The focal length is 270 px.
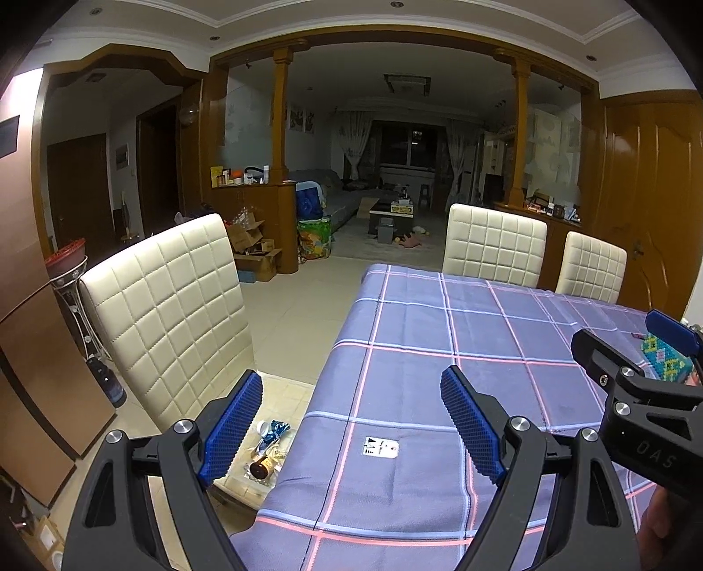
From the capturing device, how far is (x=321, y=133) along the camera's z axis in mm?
4676

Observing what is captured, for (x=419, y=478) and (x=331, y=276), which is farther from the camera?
(x=331, y=276)

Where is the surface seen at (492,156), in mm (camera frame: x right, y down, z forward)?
(2524, -2534, 3866)

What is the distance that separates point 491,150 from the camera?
3.84m

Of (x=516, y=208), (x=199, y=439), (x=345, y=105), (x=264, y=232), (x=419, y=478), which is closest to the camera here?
(x=199, y=439)

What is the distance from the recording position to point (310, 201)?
275.9 cm

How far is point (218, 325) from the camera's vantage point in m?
0.60

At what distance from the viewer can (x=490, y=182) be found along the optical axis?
3.83 metres

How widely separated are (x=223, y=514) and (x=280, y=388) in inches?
26.04

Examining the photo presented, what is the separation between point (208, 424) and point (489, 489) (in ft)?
1.06

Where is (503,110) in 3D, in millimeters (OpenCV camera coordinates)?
(2429, -3006, 3011)

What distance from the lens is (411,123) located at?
4714 millimetres

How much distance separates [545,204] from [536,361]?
7.318ft

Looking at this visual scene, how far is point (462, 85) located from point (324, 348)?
3949mm

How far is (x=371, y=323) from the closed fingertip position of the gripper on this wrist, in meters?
0.41

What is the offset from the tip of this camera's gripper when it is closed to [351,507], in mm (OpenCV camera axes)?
(0, 189, 95)

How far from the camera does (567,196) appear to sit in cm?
176.3

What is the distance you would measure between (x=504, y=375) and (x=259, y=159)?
2.79 m

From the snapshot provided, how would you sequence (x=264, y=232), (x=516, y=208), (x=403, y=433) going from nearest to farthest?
(x=403, y=433)
(x=516, y=208)
(x=264, y=232)

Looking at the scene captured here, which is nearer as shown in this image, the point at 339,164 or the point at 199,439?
the point at 199,439

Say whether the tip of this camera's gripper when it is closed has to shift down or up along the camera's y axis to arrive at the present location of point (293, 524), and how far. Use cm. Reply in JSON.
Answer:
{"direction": "down", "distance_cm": 19.9}

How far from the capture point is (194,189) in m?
2.19

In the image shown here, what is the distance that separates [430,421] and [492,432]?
0.974 ft

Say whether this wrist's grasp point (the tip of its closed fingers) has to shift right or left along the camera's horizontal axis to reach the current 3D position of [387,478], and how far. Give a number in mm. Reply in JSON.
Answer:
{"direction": "right", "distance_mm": 41}

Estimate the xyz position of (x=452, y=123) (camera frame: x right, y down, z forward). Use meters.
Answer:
(2.121, -3.671, 4.506)

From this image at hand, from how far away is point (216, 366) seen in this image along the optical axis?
23.89 inches

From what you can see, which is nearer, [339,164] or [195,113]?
[195,113]
